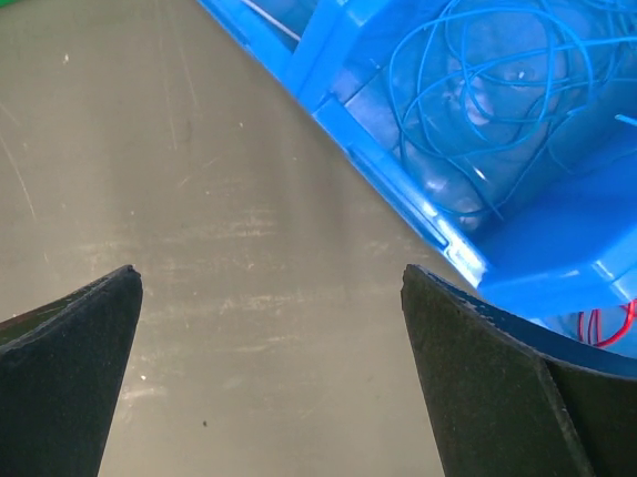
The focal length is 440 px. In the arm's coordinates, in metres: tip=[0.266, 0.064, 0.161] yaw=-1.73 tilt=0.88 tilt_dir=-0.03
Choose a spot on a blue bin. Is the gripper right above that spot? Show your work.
Blue bin: pixel (556, 254)
Where the gripper would land: (308, 243)
Gap right in the image ≈ 0.118 m
Gap up in the image ≈ 0.003 m
Image right, in the arm's axes = (cos(yaw), sin(yaw)) = (cos(-1.73), sin(-1.73)) = (-0.159, -0.987)
Image up, in the arm's axes = (-sin(yaw), cos(yaw)) = (0.987, -0.159)
Move = gap right · image right + gap up · image up = 0.118 · (-0.159, -0.987) + 0.003 · (0.987, -0.159) = (-0.016, -0.117) m
Target = tip + move = (0.266, 0.064) + (-0.016, -0.117) = (0.250, -0.053) m
Length of the move = √((-0.016)² + (-0.117)²) = 0.118 m
Lined up (within 0.02 m)? 0.118 ≥ 0.02, so no
